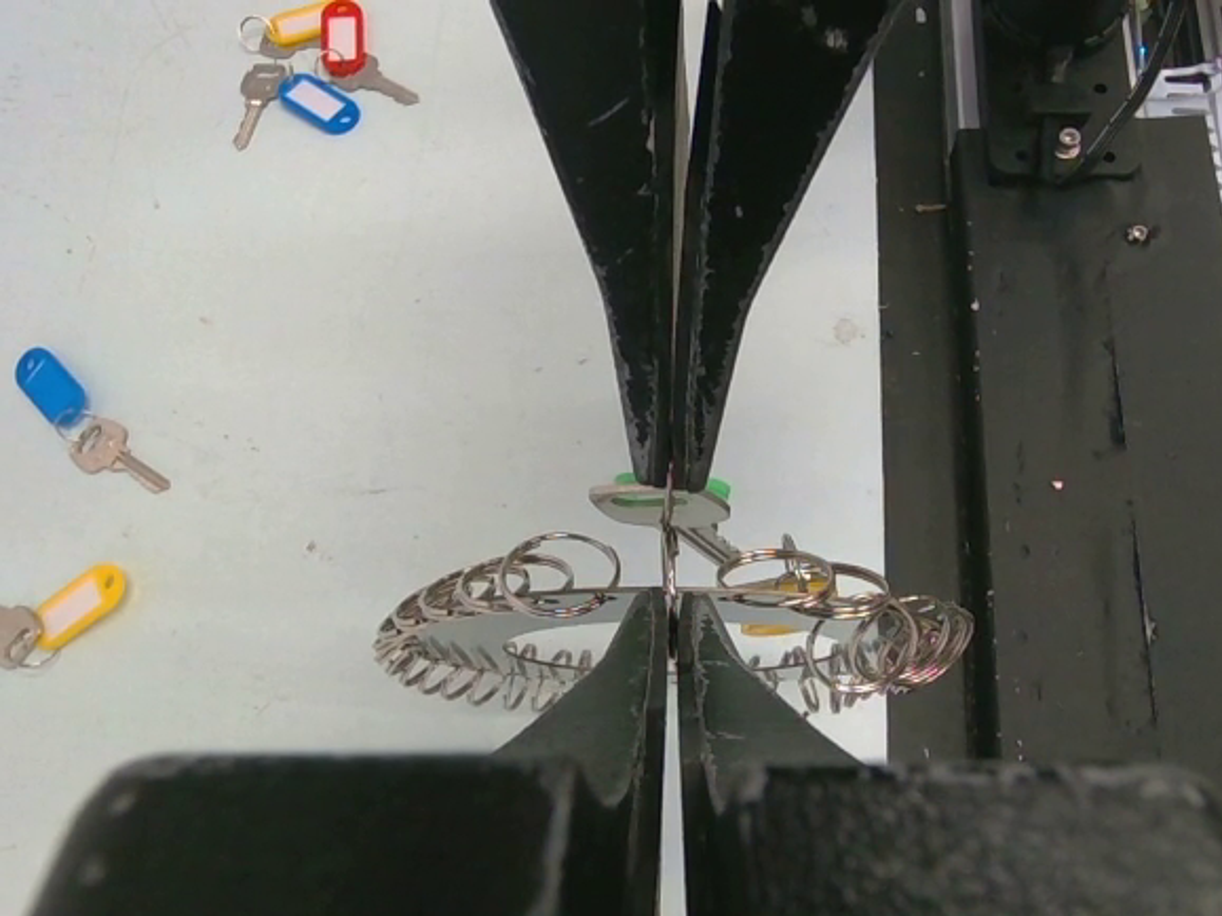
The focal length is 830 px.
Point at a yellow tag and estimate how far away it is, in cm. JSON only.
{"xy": [91, 596], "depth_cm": 35.2}
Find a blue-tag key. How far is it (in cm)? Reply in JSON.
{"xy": [49, 385], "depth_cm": 38.3}
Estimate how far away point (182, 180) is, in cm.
42.4
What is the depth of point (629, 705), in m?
0.094
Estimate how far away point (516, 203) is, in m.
0.410
